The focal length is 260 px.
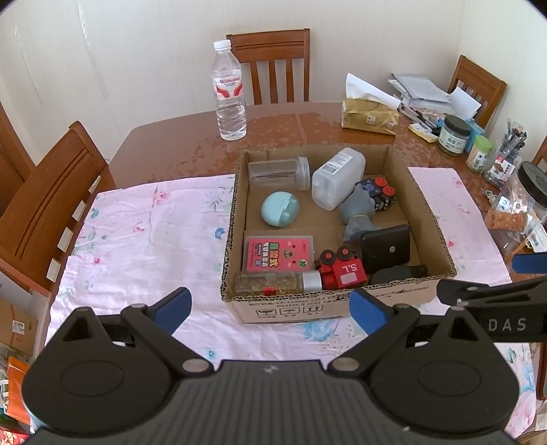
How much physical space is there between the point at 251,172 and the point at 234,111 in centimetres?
20.0

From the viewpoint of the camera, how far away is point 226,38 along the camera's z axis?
35.75 inches

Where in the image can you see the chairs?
[44,205]

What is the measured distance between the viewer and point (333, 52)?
1016 mm

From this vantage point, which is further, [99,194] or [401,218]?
[99,194]

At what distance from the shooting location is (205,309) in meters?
0.299

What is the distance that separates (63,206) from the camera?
0.433 metres

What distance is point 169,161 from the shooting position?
1.649ft

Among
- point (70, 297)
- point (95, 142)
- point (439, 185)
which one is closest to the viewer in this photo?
point (70, 297)

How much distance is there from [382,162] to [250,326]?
0.332 m

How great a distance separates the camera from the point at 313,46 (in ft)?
3.247

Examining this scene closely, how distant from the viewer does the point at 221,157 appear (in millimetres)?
493

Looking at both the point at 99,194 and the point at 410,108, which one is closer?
the point at 99,194

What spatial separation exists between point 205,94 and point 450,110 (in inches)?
48.32

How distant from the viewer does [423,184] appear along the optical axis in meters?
0.410

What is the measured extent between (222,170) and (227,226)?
0.140m

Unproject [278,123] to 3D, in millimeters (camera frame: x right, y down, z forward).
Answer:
(17, -251, 562)

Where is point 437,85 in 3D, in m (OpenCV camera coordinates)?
(1.000, -0.869, 1.103)

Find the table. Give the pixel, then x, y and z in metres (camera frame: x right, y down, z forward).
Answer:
(191, 136), at (-0.187, -0.221, 0.557)
